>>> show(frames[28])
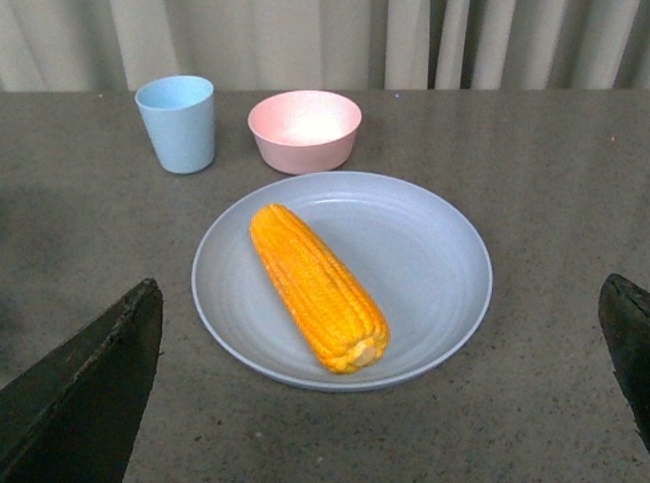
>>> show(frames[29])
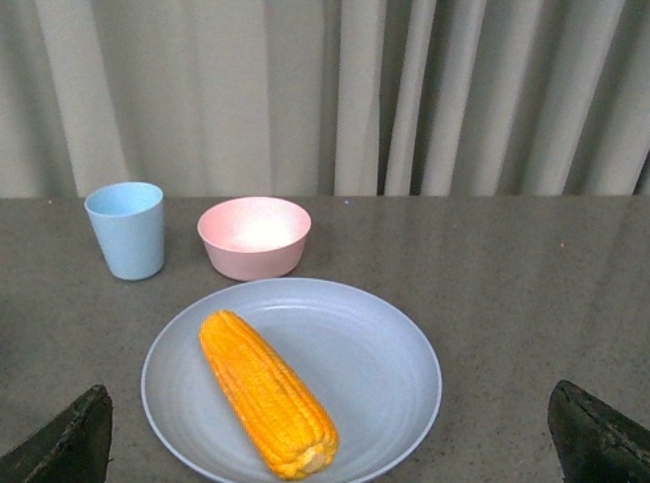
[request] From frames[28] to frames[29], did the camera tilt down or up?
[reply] up
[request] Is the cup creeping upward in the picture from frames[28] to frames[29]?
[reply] no
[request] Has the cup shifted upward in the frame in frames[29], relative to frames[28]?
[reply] no
